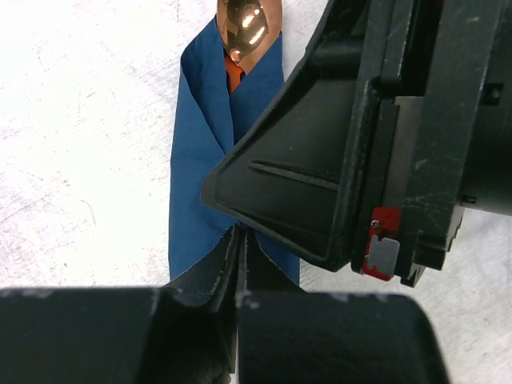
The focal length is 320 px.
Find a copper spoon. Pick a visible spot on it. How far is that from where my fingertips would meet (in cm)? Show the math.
Where the fingertips would meet: pixel (243, 231), depth ≈ 14.9 cm
Copper spoon: pixel (250, 24), depth ≈ 19.5 cm
Forward = object depth - fingertip depth = 19.5 - 14.9 = 4.6 cm
Right of the fingertips ≈ 0.2 cm
Down from the fingertips ≈ -12.4 cm
Distance = sqrt(forward^2 + right^2 + down^2) = sqrt(4.6^2 + 0.2^2 + (-12.4)^2) = 13.2 cm
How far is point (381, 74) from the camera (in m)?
0.08
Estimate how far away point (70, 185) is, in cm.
20.4
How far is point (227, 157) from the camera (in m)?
0.13
